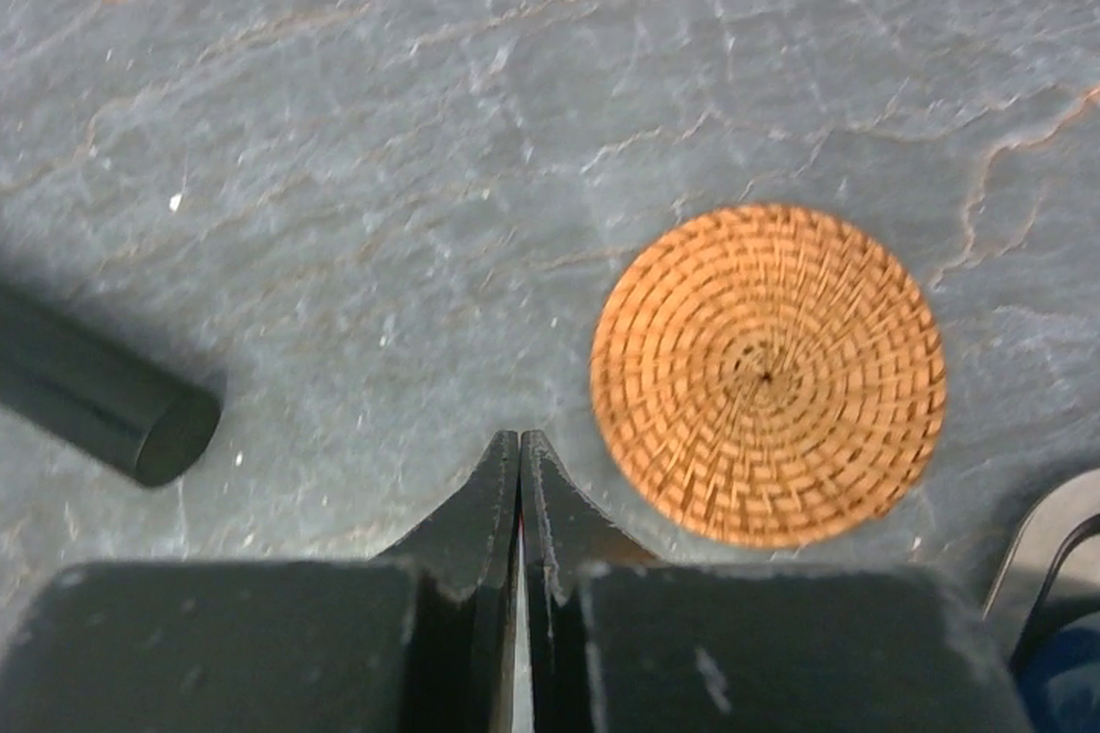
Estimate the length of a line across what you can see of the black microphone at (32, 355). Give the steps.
Actual span ≈ 3.3 cm
Edges: (5, 406), (56, 312)
Span in pixels = √((56 - 5)² + (406 - 312)²) = 107 px
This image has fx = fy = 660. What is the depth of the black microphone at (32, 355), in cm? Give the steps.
Distance = focal length · actual span / span in pixels = 660 · 3.3 / 107 = 20.4 cm
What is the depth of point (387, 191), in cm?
22.9
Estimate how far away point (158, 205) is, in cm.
23.8
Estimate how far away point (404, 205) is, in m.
0.228
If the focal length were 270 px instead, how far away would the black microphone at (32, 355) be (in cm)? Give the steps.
Distance = focal length · actual span / span in pixels = 270 · 3.3 / 107 = 8.3 cm
